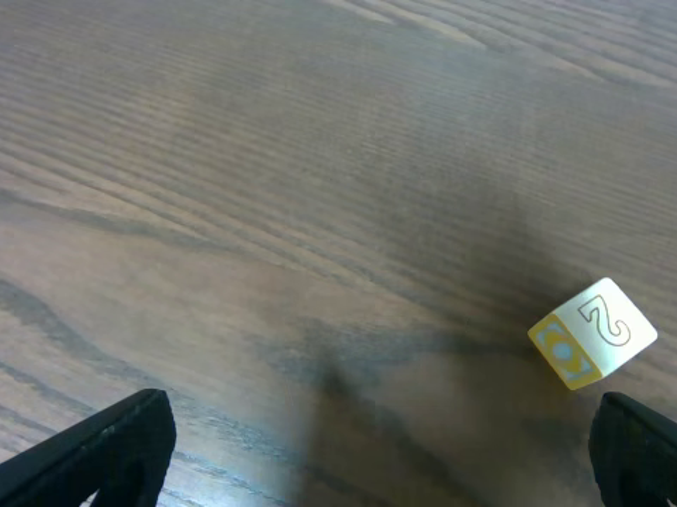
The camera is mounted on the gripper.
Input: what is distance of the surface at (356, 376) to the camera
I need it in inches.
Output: Estimated at 7.5 inches.
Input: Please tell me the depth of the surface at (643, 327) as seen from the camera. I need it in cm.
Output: About 16.2 centimeters.
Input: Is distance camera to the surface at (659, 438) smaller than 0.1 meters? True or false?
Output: true
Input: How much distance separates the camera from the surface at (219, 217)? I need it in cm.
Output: About 22.7 centimeters.
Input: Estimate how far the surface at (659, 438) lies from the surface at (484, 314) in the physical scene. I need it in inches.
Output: roughly 5.2 inches
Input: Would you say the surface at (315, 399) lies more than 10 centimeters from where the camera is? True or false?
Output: true
